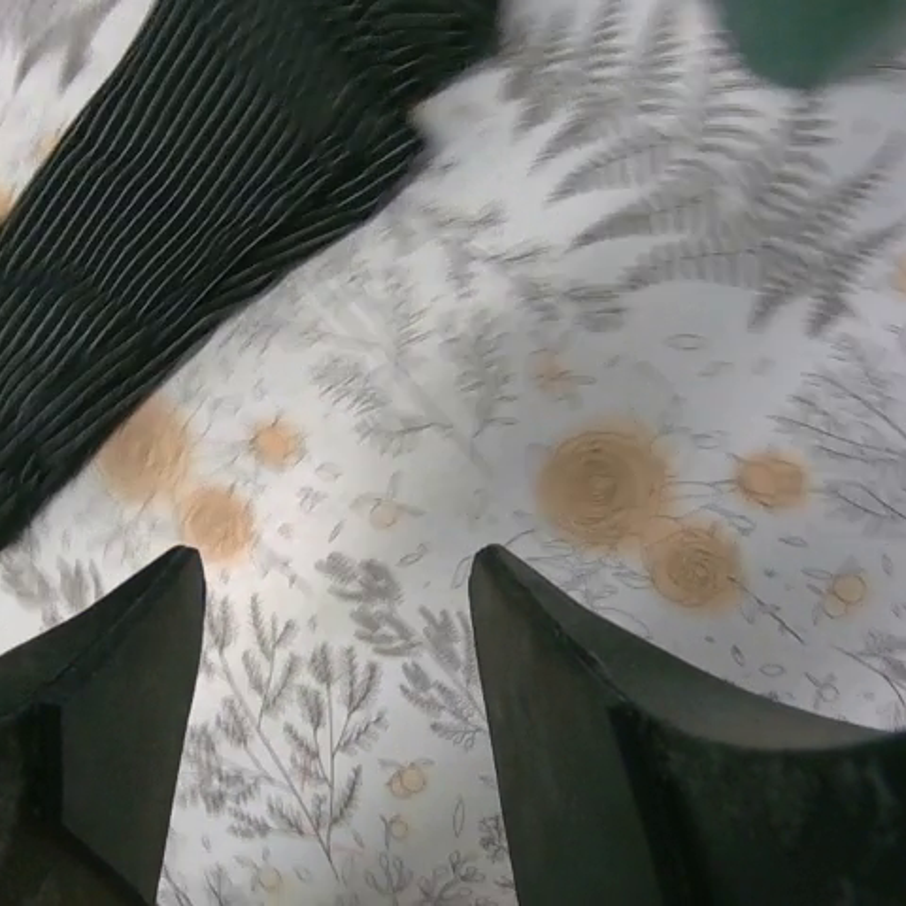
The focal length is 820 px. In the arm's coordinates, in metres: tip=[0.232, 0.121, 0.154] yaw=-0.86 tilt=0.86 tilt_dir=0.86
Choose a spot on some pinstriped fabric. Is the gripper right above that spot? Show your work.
Pinstriped fabric: pixel (240, 146)
Where the gripper would land: (411, 502)
Offset right in the image ≈ -0.058 m
Offset up in the image ≈ 0.126 m
Image right, in the arm's axes = (cos(yaw), sin(yaw)) = (cos(-0.86), sin(-0.86)) = (0.652, -0.758)
Image up, in the arm's axes = (-sin(yaw), cos(yaw)) = (0.758, 0.652)
Move = offset right × image right + offset up × image up = -0.058 × (0.652, -0.758) + 0.126 × (0.758, 0.652) = (0.058, 0.126) m
Goal = tip + move = (0.232, 0.121) + (0.058, 0.126) = (0.290, 0.247) m
Length of the move = √(0.058² + 0.126²) = 0.139 m
Lined up (within 0.02 m)? 0.139 ≥ 0.02, so no
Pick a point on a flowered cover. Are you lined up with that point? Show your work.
Flowered cover: pixel (706, 353)
Where the gripper would land: (411, 502)
Offset right in the image ≈ 0.101 m
Offset up in the image ≈ 0.052 m
Image right, in the arm's axes = (cos(yaw), sin(yaw)) = (cos(-0.86), sin(-0.86)) = (0.652, -0.758)
Image up, in the arm's axes = (-sin(yaw), cos(yaw)) = (0.758, 0.652)
Move = offset right × image right + offset up × image up = 0.101 × (0.652, -0.758) + 0.052 × (0.758, 0.652) = (0.105, -0.043) m
Goal = tip + move = (0.232, 0.121) + (0.105, -0.043) = (0.337, 0.078) m
Length of the move = √(0.105² + (-0.043)²) = 0.113 m
Lined up (within 0.02 m)? 0.113 ≥ 0.02, so no
